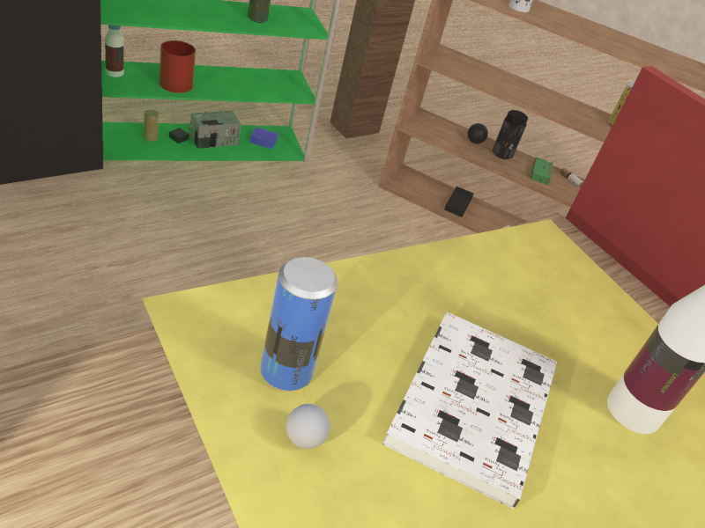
> What's the z-distance of the ball at x=307, y=426 from the camera? (Unit: millimeters) Tell me briefly.
It's about 622 mm away.
> Checking: how far is the can at x=297, y=322 from my camera right now? (Unit: millimeters) Tell me briefly.
Around 625 mm.
> The spot at pixel x=643, y=355 is how far from the ball at x=307, y=426? (Unit: millimeters) Tell me briefly.
About 349 mm, straight-line.
> How far is the spot at pixel x=511, y=462 from me, looking through this camera? (Unit: millimeters) Tell me briefly.
662 mm or so.
> Find out if the book at x=475, y=409 is farther than 1000 mm from the camera
Reply YES or NO.
NO
